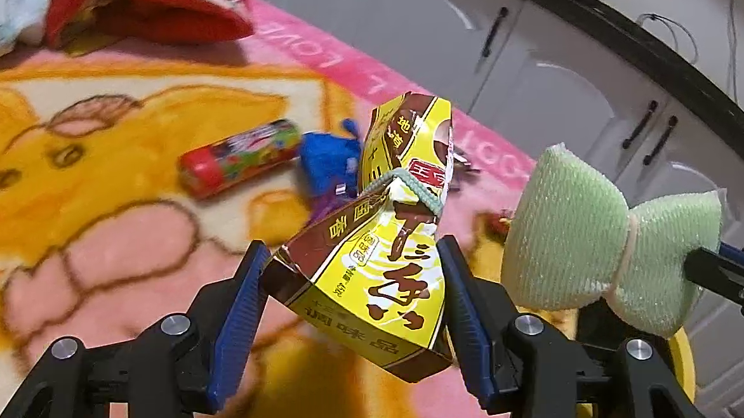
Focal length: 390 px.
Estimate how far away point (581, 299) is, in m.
0.160
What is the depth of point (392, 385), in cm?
18.1
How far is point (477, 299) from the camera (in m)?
0.086
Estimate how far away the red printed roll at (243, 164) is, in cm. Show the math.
Physical size ≈ 3.2 cm
Edges: (231, 136), (250, 180)
Size in the image = √((250 - 231)² + (180 - 136)²) = 48 px
Depth = focal length × physical size / size in the image = 390 × 3.2 / 48 = 26.0 cm
